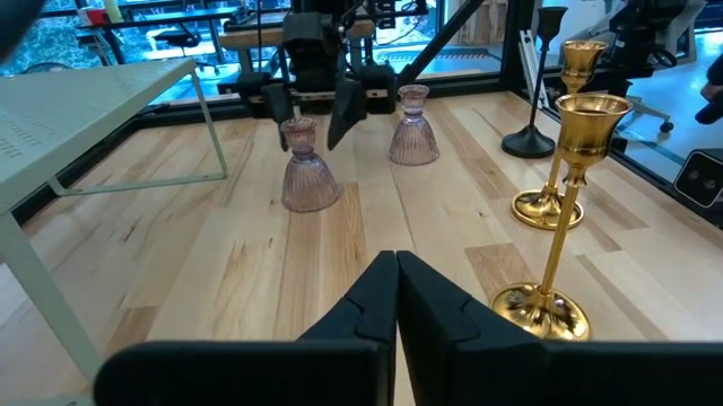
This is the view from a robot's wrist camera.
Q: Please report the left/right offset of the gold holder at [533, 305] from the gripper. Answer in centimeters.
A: right: 11.1
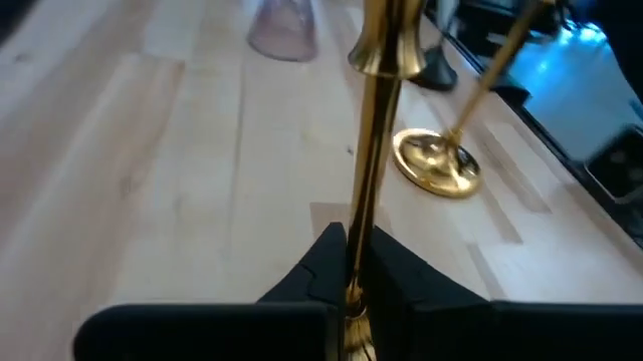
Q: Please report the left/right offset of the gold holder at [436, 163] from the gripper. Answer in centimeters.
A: right: 6.9
